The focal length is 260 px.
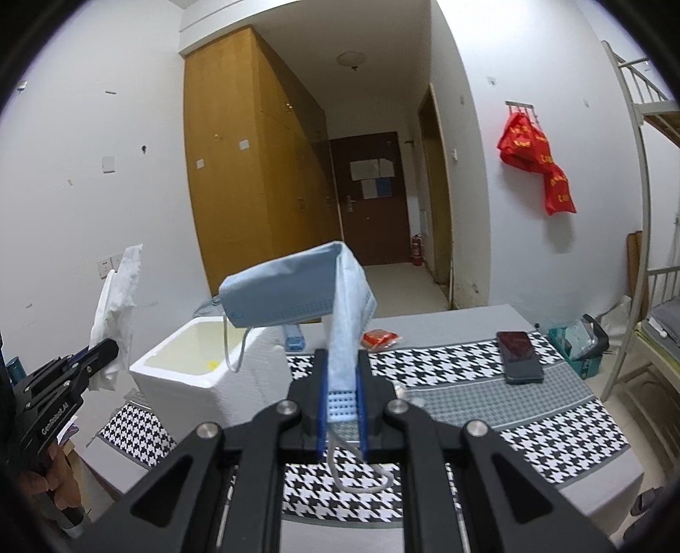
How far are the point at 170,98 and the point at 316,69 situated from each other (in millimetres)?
1626

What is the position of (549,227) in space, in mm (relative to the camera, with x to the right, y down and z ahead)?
(1236, -368, 1143)

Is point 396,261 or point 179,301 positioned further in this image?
point 396,261

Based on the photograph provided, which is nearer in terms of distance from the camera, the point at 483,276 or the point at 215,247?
the point at 483,276

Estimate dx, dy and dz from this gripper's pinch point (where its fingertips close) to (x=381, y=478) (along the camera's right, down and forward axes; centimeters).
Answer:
(5.0, 19.8, 13.0)

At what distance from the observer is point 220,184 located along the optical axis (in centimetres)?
147.8

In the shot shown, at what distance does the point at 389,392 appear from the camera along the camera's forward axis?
0.278 ft

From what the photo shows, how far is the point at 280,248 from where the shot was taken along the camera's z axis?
1.681 metres

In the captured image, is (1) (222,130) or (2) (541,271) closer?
(2) (541,271)

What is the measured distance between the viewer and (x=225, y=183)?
1.470 metres

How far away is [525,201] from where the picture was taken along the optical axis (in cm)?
113.2

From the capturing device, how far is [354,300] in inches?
4.68

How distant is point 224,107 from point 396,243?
10.429ft

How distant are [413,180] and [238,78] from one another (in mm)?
2988

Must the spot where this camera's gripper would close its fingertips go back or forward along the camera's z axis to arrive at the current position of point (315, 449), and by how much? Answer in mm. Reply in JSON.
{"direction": "back", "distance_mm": 66}

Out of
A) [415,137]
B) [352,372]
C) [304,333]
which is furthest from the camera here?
[415,137]

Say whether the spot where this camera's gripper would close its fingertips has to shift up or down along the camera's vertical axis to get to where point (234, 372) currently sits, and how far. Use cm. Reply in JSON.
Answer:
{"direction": "down", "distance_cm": 5.7}

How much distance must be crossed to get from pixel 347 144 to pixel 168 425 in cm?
408.5

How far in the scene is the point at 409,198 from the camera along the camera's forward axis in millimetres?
3696

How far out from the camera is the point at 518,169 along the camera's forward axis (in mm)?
1081

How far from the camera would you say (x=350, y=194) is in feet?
12.538

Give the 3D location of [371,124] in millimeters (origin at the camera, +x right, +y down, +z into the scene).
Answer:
(468, -2513, 3381)

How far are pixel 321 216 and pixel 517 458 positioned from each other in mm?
2948

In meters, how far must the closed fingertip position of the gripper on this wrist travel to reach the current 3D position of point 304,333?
0.556

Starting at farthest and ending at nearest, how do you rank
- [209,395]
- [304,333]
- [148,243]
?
[148,243] > [304,333] > [209,395]

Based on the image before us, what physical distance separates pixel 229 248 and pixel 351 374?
1725mm

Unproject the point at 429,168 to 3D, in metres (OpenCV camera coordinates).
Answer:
(0.972, -1.321, 2.516)
